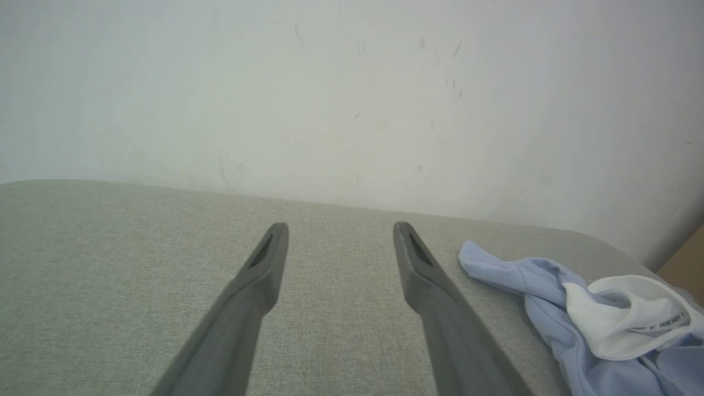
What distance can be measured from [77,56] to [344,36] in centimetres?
41.7

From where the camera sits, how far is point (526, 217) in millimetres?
677

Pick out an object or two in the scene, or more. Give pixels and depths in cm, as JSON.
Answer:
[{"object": "shirt", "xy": [577, 308], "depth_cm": 21.7}]

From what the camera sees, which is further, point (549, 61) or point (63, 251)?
point (549, 61)

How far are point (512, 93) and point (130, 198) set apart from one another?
65.1 centimetres

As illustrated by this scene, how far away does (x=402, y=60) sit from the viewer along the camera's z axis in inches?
18.08

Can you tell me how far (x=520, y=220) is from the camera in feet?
2.23

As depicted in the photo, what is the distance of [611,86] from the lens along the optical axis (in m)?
0.53

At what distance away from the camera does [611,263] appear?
1.360ft

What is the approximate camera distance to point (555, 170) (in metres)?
0.62

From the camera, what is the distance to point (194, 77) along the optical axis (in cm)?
43.4

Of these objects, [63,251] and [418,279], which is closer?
[418,279]

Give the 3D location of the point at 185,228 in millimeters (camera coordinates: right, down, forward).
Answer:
(-182, 41, 298)

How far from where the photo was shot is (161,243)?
27.0 cm

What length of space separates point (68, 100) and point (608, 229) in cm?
127.5

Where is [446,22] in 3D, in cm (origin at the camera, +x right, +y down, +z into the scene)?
(15.9, -27.9, 43.7)

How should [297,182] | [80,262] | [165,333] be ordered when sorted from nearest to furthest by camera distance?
[165,333], [80,262], [297,182]

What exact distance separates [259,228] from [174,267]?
0.10 metres
